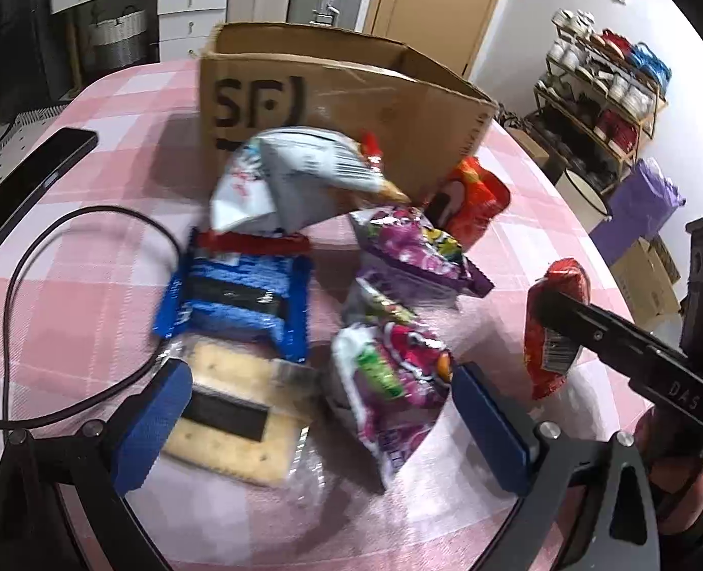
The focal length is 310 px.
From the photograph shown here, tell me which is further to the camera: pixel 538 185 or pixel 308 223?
pixel 538 185

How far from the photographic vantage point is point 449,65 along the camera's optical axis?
188.6 cm

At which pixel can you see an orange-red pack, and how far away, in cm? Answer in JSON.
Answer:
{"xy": [473, 198], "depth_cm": 18.4}

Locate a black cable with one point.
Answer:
(76, 269)

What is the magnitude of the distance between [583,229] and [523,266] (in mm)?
201

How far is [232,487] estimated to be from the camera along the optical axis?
11.2 centimetres

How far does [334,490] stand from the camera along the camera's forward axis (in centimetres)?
12.4

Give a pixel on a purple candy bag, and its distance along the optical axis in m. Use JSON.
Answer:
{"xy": [392, 391], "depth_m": 0.112}

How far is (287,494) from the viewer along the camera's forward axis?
0.384 ft

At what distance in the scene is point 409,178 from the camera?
219 millimetres

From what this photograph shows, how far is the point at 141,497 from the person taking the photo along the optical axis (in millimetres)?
94

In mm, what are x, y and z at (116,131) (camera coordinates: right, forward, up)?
(-239, 225, 158)

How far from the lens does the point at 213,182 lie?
0.184m

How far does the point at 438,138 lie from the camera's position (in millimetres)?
190

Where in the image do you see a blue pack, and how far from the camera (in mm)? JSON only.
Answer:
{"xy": [239, 294], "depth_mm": 139}

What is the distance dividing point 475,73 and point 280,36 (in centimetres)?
249.6

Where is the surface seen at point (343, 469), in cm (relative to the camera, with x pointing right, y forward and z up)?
(-0.2, 13.0, -8.8)

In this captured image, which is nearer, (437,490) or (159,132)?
(437,490)

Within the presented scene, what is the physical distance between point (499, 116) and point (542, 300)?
1.909 m

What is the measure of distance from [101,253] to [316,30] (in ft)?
0.872

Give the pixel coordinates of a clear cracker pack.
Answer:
(229, 410)

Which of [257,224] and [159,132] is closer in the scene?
[257,224]

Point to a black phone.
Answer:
[31,188]
